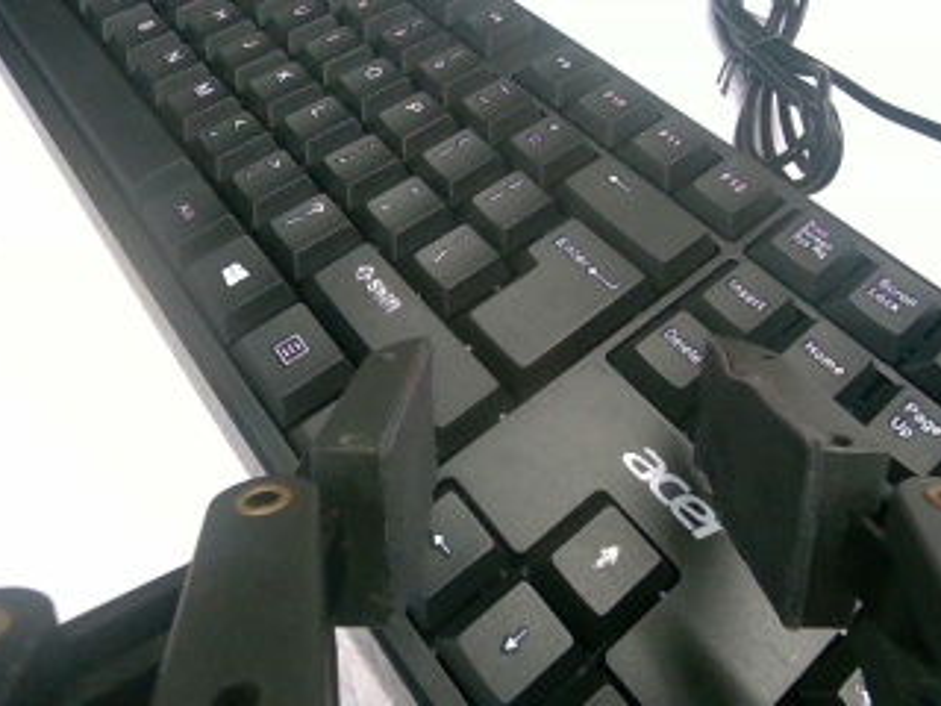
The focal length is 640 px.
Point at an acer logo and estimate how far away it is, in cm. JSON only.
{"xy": [668, 489], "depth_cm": 11.2}
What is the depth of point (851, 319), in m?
0.127
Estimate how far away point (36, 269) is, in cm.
15.9
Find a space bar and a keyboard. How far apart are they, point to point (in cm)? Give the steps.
Space bar: pixel (133, 145), depth ≈ 15.6 cm
Keyboard: pixel (380, 172), depth ≈ 14.7 cm
Offset in the image plane ≈ 6.4 cm
Depth offset = 15.6 - 14.7 = 0.9 cm
Distance = sqrt(offset in the image plane^2 + depth offset^2) = sqrt(6.4^2 + 0.9^2) = 6.5 cm
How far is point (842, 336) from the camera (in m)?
0.122
